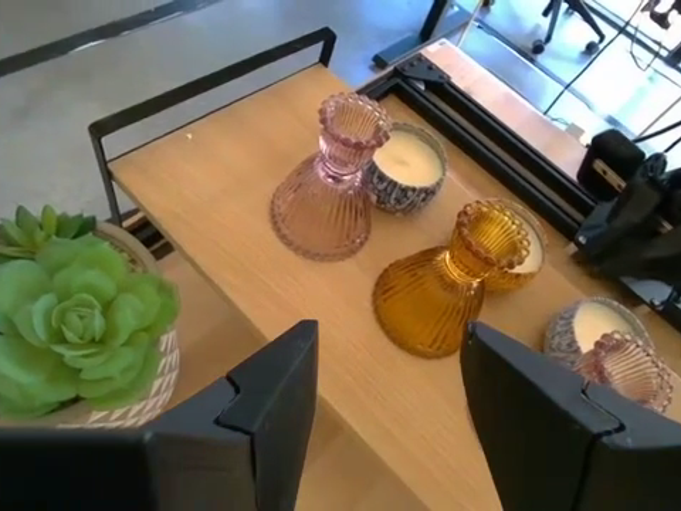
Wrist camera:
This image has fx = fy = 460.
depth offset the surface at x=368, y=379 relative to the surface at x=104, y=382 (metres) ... 0.04
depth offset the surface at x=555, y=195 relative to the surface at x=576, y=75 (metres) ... -1.76
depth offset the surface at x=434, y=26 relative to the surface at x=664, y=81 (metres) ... -0.44
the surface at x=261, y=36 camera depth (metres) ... 1.99
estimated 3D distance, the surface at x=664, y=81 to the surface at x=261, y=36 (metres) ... 2.28
